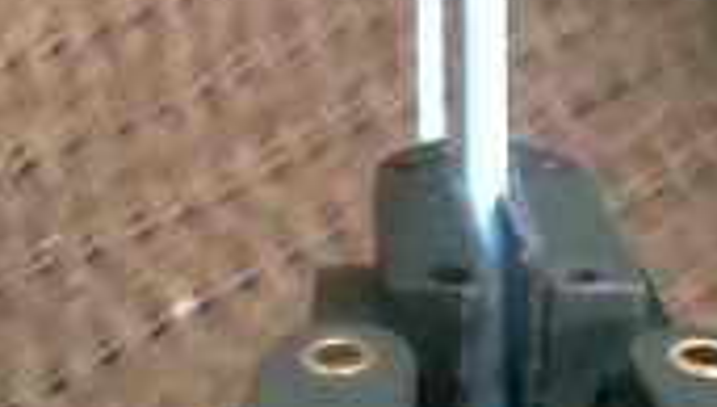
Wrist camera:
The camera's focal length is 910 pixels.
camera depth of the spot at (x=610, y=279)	0.09 m
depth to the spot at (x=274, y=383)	0.07 m
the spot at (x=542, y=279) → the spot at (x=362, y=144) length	0.14 m
